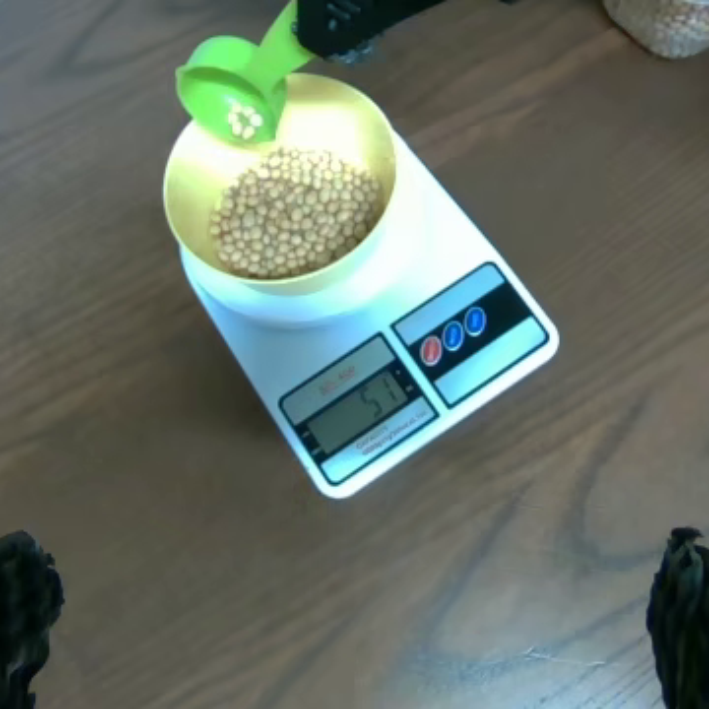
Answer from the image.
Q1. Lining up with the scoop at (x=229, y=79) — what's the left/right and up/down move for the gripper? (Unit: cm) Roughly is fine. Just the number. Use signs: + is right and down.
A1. (-5, -6)

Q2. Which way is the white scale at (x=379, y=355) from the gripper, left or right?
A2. right

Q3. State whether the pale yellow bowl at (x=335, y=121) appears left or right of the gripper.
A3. left

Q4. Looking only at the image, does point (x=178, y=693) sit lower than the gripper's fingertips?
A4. yes

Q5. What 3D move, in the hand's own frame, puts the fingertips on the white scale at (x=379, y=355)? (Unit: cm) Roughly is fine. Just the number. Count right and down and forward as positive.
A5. (1, 8, 24)

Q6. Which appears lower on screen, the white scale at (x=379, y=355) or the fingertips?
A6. the fingertips

